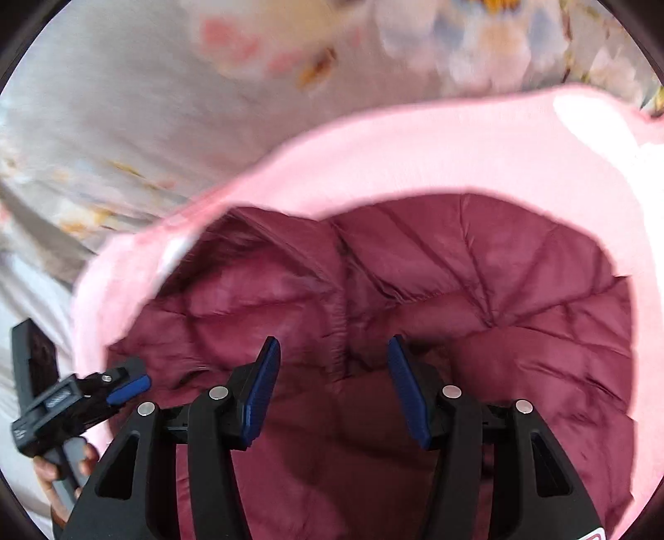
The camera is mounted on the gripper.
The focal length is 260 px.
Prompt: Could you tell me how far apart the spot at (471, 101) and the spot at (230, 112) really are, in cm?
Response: About 25.5 cm.

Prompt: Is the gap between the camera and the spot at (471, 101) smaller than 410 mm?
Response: Yes

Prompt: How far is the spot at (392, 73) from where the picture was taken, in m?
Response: The depth is 0.186 m.

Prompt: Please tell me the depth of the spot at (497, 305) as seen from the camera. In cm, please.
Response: 10.1 cm, roughly.

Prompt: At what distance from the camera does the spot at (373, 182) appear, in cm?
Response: Approximately 18.6 cm.

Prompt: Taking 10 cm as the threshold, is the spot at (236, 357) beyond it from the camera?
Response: Yes

